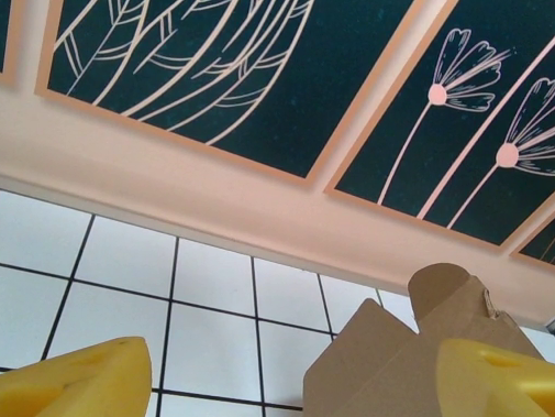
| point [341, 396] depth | 32.5cm |
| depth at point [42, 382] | 7.3cm |
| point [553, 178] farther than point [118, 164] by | 8.4cm |
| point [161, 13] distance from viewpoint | 41.5cm |
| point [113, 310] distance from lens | 42.5cm |
